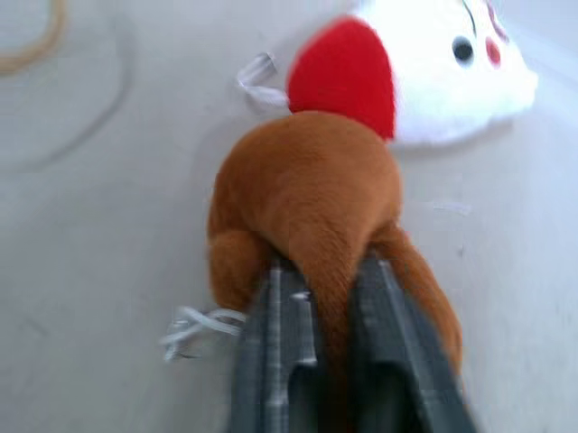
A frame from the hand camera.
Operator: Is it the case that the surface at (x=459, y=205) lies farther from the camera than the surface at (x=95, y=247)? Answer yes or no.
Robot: Yes.
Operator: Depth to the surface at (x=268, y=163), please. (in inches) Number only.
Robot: 3.6
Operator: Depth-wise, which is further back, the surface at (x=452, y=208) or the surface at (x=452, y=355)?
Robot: surface at (x=452, y=208)
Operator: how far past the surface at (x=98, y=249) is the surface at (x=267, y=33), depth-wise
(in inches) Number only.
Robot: 2.2
